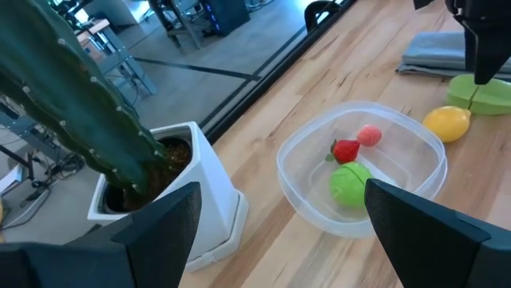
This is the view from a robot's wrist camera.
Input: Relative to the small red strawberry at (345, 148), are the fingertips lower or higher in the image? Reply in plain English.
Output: In the image, the fingertips appear lower than the small red strawberry at (345, 148).
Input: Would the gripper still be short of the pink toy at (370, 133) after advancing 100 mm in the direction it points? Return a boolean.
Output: true
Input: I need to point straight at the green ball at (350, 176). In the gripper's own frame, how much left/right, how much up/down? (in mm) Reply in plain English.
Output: The sideways and vertical offset from the gripper's axis to the green ball at (350, 176) is 93 mm right and 76 mm down.
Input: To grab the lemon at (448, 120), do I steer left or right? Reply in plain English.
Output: The lateral correction needed for the lemon at (448, 120) is to the right.
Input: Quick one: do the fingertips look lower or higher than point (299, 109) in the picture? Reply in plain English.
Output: The fingertips are lower in the picture.
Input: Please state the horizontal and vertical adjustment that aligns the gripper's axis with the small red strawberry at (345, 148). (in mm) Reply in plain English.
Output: The in-plane displacement from the gripper axis to the small red strawberry at (345, 148) amounts to 103 mm right and 62 mm down.
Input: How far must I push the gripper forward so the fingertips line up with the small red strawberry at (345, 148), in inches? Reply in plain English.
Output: Depth-wise, along the approach, the small red strawberry at (345, 148) lies in front of the fingers by 8.7 in.
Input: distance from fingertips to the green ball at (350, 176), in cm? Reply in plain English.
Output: From the fingertips, the distance to the green ball at (350, 176) comes to 20.5 cm.
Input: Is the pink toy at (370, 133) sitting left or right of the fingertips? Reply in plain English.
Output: The lateral correction needed for the pink toy at (370, 133) is to the right.
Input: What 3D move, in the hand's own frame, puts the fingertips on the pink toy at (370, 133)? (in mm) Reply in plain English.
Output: Using the gripper's own axes, the move from the fingertips to the pink toy at (370, 133) is 142 mm right, 47 mm down and 240 mm forward.
